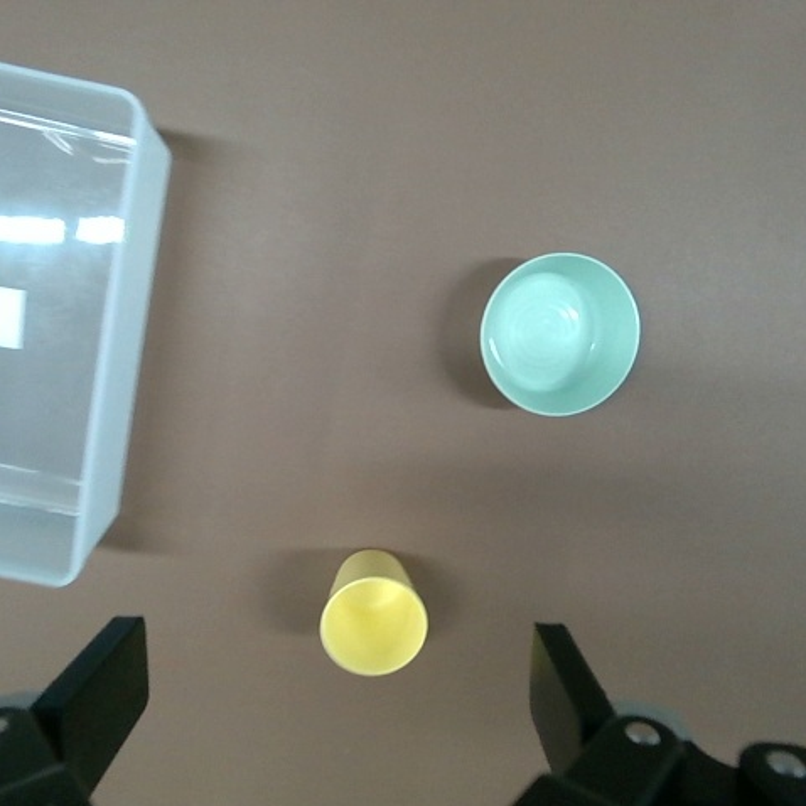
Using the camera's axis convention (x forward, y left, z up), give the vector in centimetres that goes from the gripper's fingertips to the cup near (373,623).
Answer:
(37.0, -0.4, -11.1)
